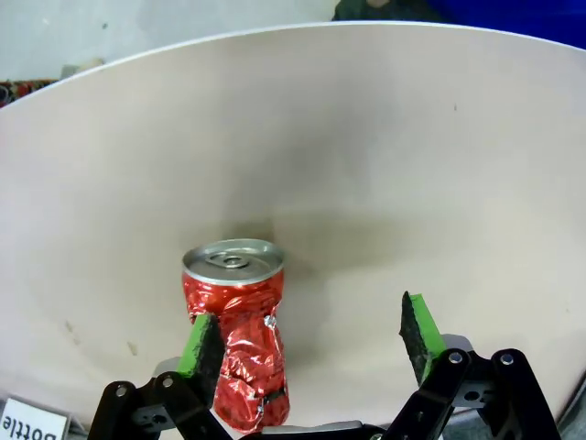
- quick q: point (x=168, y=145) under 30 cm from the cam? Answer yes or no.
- yes
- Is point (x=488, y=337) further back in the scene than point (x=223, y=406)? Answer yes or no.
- yes
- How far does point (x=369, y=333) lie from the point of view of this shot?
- 21 cm
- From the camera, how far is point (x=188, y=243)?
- 19 cm
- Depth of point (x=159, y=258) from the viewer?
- 19 cm
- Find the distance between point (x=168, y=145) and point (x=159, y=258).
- 7 cm
